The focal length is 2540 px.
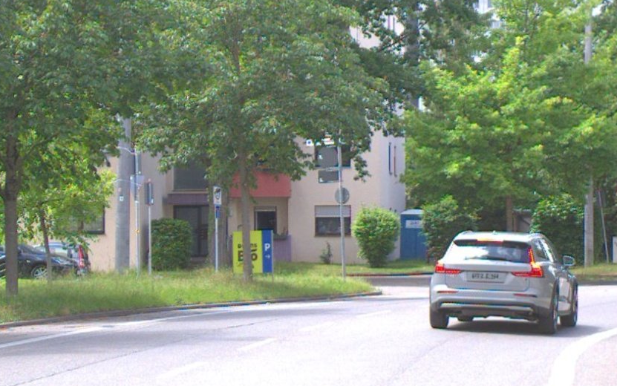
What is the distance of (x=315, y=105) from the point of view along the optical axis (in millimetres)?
57726

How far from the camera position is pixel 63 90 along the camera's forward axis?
43.6 metres

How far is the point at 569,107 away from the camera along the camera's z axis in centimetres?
8023

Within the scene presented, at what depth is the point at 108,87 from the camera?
43.2 meters

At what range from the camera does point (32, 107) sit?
143 feet

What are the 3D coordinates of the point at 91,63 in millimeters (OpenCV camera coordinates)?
(-3669, -2186, 43012)

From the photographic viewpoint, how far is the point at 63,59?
4449cm

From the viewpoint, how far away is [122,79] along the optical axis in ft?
142

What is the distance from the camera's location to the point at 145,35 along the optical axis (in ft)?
146

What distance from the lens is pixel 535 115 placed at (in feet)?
261
